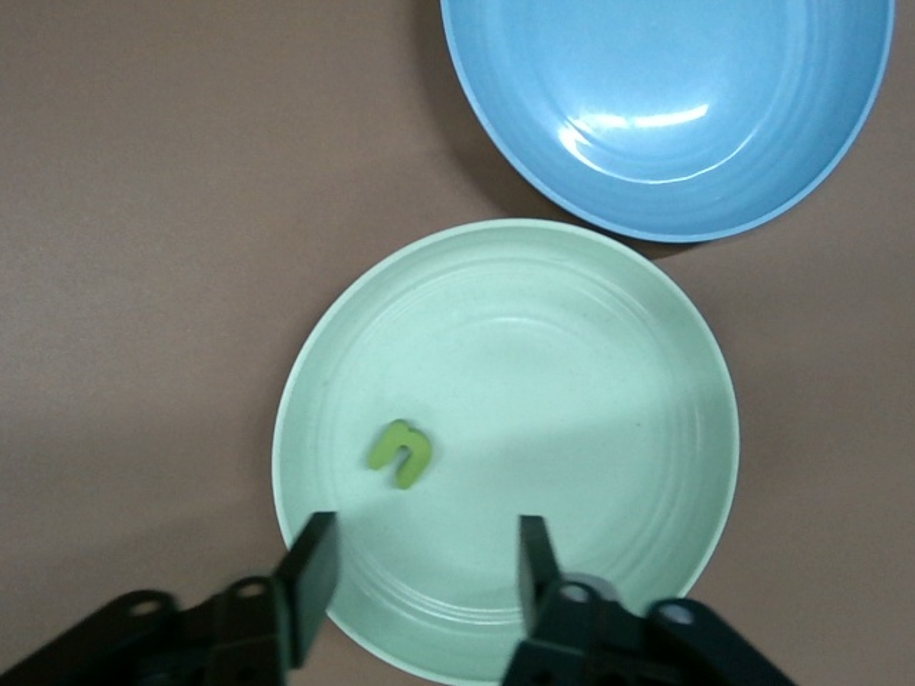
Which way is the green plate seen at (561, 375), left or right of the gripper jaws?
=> Right, as far as I can tell.
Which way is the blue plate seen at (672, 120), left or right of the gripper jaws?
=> Right, as far as I can tell.
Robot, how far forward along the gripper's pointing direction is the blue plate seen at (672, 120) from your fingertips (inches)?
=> Something like 3.9 in.
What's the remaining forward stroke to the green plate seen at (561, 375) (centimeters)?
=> 8.8 cm from the fingertips.
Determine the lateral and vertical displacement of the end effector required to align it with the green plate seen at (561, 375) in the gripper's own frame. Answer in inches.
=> Move the gripper 2.1 in right and 1.7 in up.
